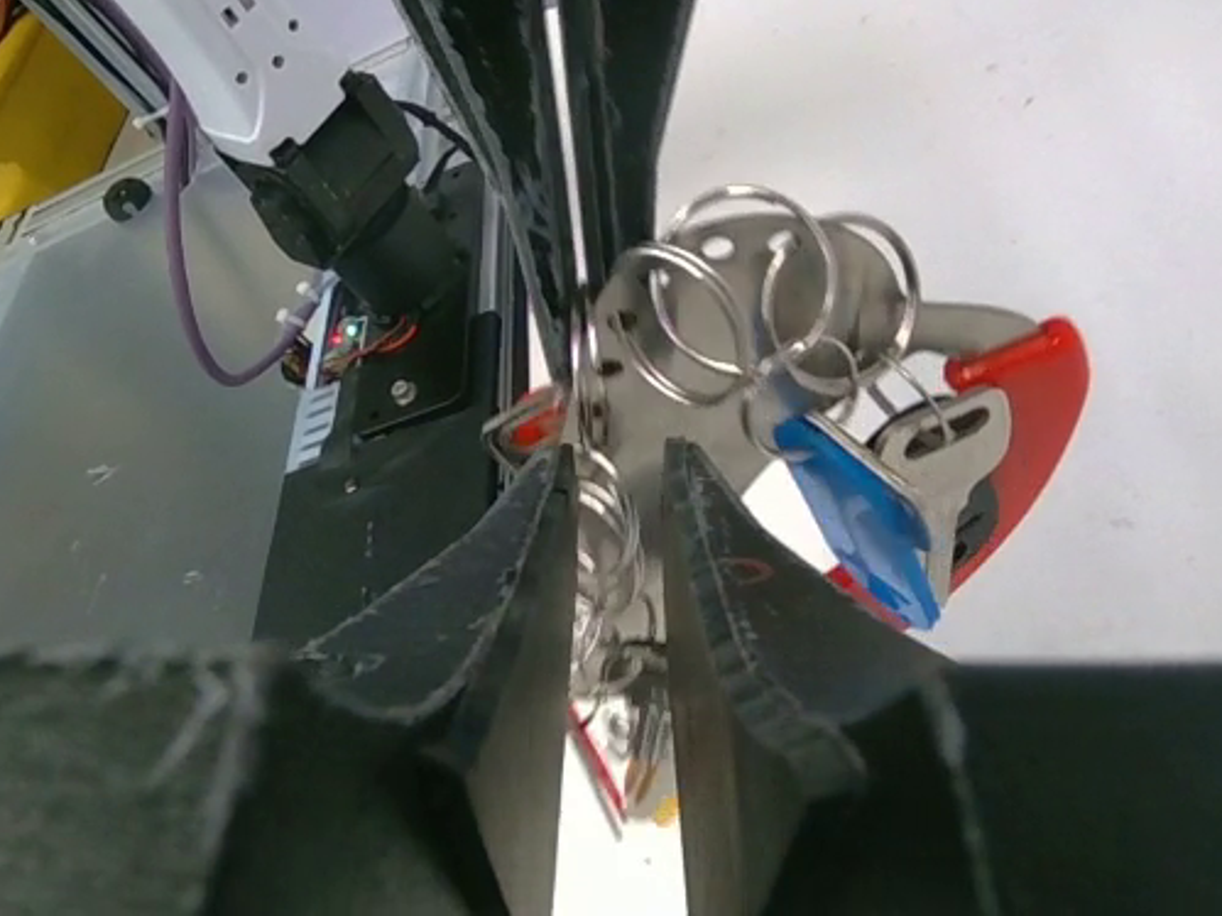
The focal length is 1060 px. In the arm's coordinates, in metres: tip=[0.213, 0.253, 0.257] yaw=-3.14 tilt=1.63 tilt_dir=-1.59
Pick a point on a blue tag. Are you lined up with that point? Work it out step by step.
Blue tag: at (868, 500)
Going straight down, the gripper lands at: (644, 495)
Error right in the picture ≈ 0.030 m
Error up in the picture ≈ -0.002 m
Picture right, in the arm's axes = (cos(yaw), sin(yaw)) = (cos(-3.14), sin(-3.14)) = (-1.000, -0.002)
Picture up, in the arm's axes = (-sin(yaw), cos(yaw)) = (0.002, -1.000)
Move = error right × picture right + error up × picture up = 0.030 × (-1.000, -0.002) + (-0.002) × (0.002, -1.000) = (-0.030, 0.002) m
Goal = tip + move = (0.213, 0.253) + (-0.030, 0.002) = (0.183, 0.255) m
Distance to move = √((-0.030)² + 0.002²) = 0.030 m
Lined up (within 0.02 m)? 0.030 ≥ 0.02, so no
